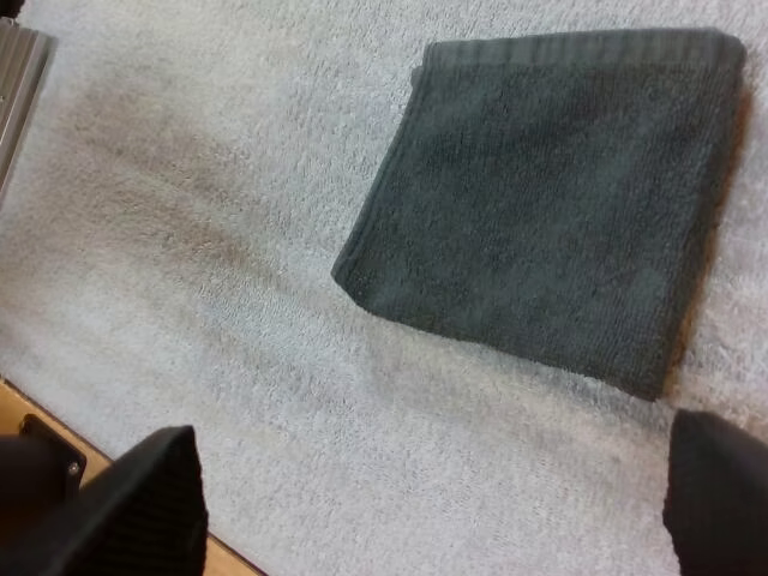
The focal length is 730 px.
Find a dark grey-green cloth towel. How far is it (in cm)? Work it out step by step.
Position in the image: (534, 222)
Edges: (493, 346), (589, 33)
Apparent size = √((589 − 493)² + (346 − 33)²) = 327 px
True size ≈ 15.4 cm
Distance from the camera = focal length × true size ÷ apparent size = 730 × 15.4 ÷ 327 = 34.4 cm
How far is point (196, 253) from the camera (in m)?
0.47
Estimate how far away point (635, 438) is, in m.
0.31
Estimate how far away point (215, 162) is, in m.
0.47
